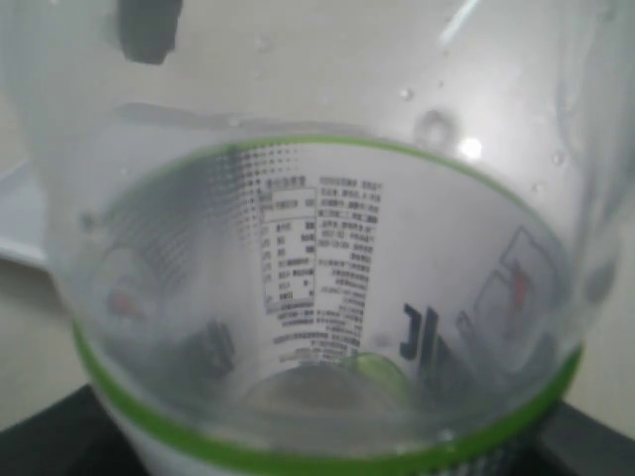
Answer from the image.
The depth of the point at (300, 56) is 0.445 metres.
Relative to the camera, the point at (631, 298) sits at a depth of 0.247 metres.
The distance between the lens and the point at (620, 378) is 0.216 metres.
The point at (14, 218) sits 0.343 metres from the camera.
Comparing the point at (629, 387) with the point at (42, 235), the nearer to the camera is the point at (629, 387).
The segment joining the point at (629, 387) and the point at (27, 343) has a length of 0.291 metres.
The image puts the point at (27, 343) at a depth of 0.260 metres.
